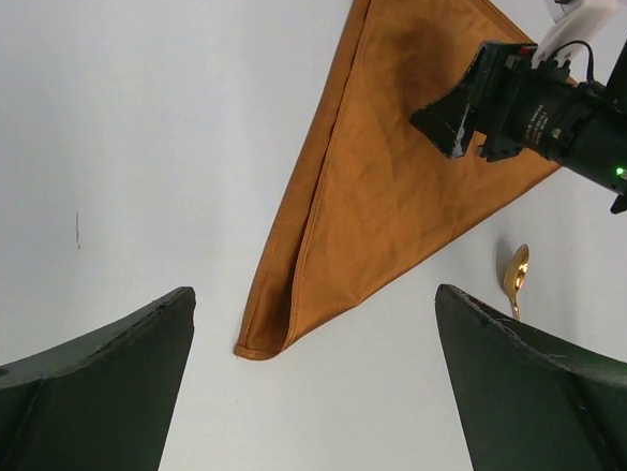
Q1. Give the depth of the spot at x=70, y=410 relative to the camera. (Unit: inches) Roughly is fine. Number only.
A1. 3

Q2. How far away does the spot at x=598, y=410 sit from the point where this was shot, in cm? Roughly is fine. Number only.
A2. 6

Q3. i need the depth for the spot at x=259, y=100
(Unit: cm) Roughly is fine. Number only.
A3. 36

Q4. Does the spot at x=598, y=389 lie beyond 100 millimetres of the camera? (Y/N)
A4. N

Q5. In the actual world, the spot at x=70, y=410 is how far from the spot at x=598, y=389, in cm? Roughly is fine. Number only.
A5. 9

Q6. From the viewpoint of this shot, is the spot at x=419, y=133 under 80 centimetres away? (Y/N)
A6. Y

